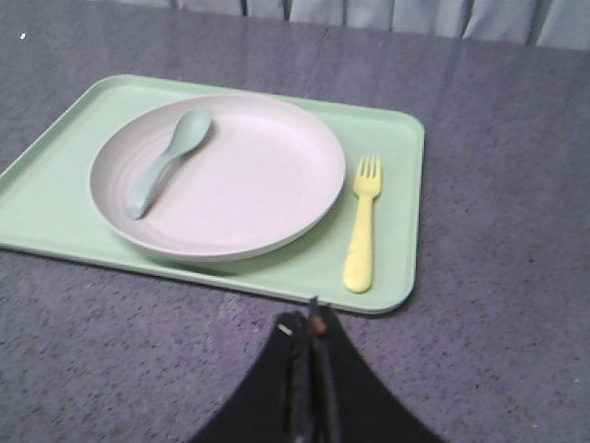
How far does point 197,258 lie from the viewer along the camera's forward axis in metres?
0.362

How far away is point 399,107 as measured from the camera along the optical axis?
0.572m

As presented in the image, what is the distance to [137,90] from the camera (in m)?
0.581

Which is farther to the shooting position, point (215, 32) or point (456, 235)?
point (215, 32)

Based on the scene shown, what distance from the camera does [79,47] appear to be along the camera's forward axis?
26.15 inches

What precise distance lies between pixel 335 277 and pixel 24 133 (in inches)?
14.55

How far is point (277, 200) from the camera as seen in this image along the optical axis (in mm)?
446

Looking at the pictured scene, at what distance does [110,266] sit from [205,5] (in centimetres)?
51.6

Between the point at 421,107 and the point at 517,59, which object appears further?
the point at 517,59

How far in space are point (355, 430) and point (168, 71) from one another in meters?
0.622

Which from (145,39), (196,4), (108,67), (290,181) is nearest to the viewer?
(290,181)

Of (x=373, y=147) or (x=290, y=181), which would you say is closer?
(x=290, y=181)

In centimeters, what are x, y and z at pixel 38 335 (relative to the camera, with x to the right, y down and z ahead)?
(-17.9, 8.0, 34.7)

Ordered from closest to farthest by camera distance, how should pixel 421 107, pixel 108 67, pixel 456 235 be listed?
pixel 456 235 < pixel 421 107 < pixel 108 67

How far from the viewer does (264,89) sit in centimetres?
59.8

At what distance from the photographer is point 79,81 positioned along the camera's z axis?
601 mm

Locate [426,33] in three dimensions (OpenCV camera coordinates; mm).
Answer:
(192, -275, 716)

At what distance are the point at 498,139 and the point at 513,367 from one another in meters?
0.277

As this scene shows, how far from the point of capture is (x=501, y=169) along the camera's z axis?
0.488 meters

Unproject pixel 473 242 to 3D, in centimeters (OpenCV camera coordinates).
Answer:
(15.1, 1.8, 41.6)

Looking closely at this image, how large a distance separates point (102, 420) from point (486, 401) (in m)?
0.240

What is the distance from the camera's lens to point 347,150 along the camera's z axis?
1.654ft

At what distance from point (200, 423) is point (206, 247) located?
0.468 feet
